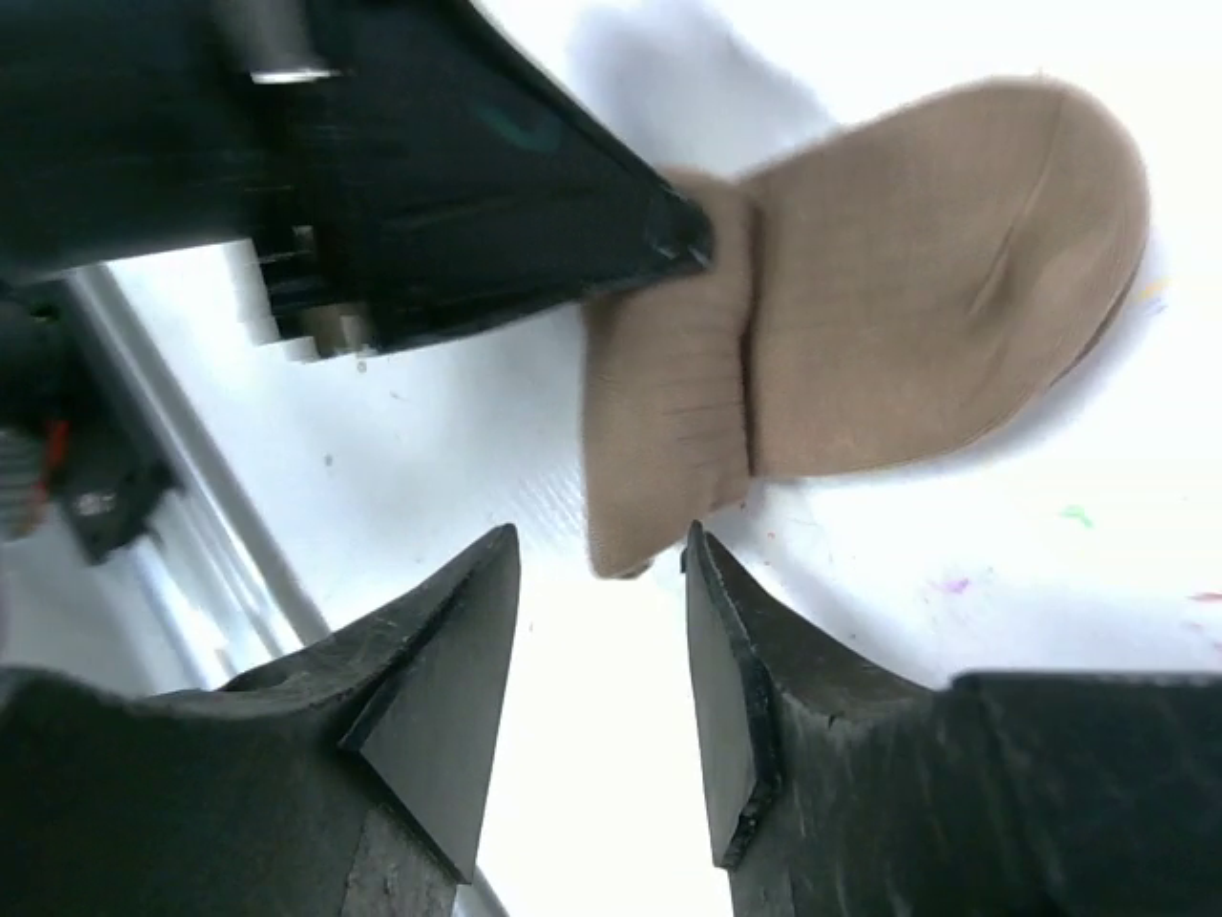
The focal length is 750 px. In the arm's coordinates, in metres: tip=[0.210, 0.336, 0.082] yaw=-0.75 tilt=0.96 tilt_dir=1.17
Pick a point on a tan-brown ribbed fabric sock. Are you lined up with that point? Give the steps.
Tan-brown ribbed fabric sock: pixel (940, 256)
Where the gripper would land, going straight down: (669, 532)
Gap right in the picture ≈ 0.058 m
Gap up in the picture ≈ 0.064 m
Picture right, in the arm's axes = (cos(yaw), sin(yaw)) = (cos(-0.75), sin(-0.75)) = (0.732, -0.682)
Picture up, in the arm's axes = (-sin(yaw), cos(yaw)) = (0.682, 0.732)
Move = gap right × picture right + gap up × picture up = 0.058 × (0.732, -0.682) + 0.064 × (0.682, 0.732) = (0.086, 0.007) m
Goal = tip + move = (0.210, 0.336) + (0.086, 0.007) = (0.296, 0.343) m
Length of the move = √(0.086² + 0.007²) = 0.086 m
Lined up (within 0.02 m)? 0.086 ≥ 0.02, so no
